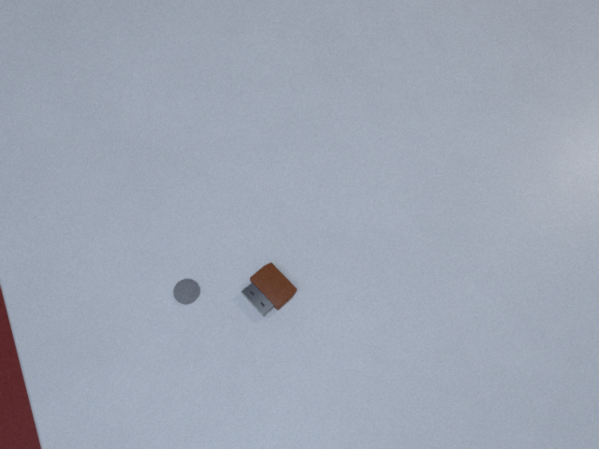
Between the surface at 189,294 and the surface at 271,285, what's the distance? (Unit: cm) 6.2
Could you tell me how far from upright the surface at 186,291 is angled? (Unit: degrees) 90
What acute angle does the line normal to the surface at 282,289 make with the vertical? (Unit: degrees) 0
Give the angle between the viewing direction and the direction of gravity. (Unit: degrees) 26
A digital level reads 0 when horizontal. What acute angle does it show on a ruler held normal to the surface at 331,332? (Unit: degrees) 90
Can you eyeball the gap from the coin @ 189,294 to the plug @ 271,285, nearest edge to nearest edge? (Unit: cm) 3.1
